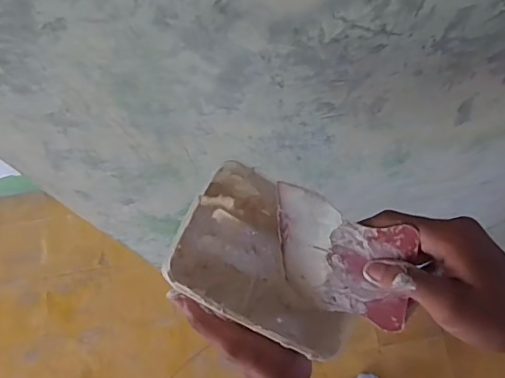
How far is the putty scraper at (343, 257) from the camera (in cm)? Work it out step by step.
Opposite edges: (277, 209), (417, 259)
True span ≈ 11.2 cm
Span in pixels = √((417 - 277)² + (259 - 209)²) = 149 px
Focal length ≈ 490 px
Depth = focal length · true span / span in pixels = 490 · 11.2 / 149 = 36.8 cm
